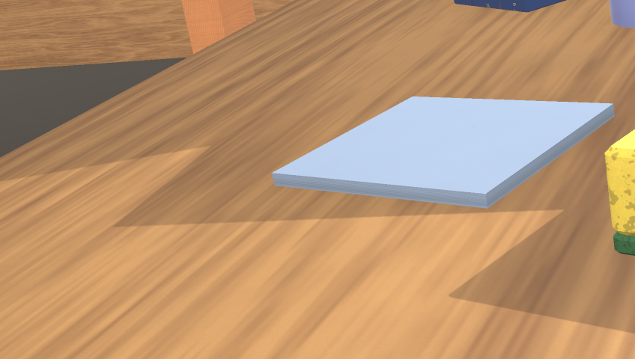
From the camera's point of view, how much farther is the tile at (446, 149) than the spot at (219, 332) in m? No need to be exact. Tell me briefly.

That's about 0.11m.

Report the depth value at the spot at (445, 76). Answer in m. No need to be exact. Tell me briefly.

Around 0.57m.

What's the camera's distance to the spot at (22, 329) in m? No need to be exact. Tell me briefly.

Roughly 0.37m.

Would you say the spot at (575, 204) lies more than 0.16m from where the camera is? Return a boolean.

True

Quick one: depth of the spot at (433, 99) in m? No need to be exact. Tell me briefly.

Its depth is about 0.52m.

Quick one: depth of the spot at (394, 160) in m? No need to be exact. Tell me briefly.

Roughly 0.45m from the viewpoint.

